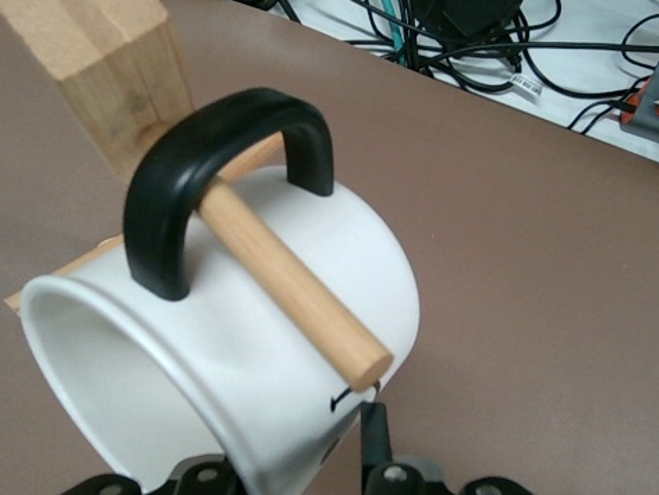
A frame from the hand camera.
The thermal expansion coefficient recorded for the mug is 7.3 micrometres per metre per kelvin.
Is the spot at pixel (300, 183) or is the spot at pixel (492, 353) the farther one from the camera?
the spot at pixel (492, 353)
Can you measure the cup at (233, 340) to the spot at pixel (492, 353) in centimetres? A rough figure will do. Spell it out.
thirty-six centimetres
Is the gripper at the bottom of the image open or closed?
It appears to be open.
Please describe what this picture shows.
The picture shows a white mug with a black handle hanging on a wooden peg above a brown surface, with gripper parts at the bottom edge and tangled black cables in the background.
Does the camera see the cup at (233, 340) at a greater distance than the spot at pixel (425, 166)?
no
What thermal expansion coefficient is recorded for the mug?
7.3 micrometres per metre per kelvin.
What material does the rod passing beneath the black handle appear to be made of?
The rod appears to be made of light-coloured wood.
